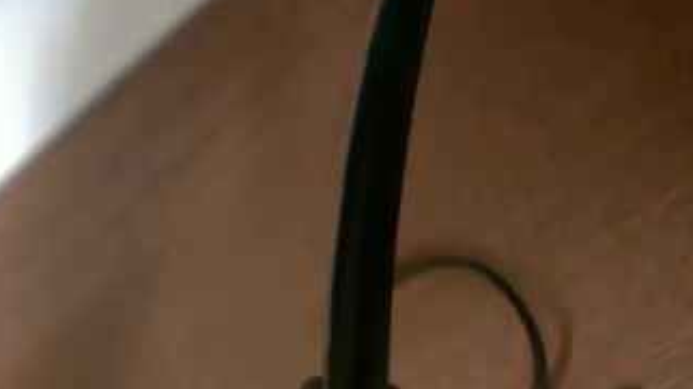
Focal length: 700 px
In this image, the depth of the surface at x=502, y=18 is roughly 0.436m.
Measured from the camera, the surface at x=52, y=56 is 0.525m away.
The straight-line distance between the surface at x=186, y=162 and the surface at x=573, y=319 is 0.298m.
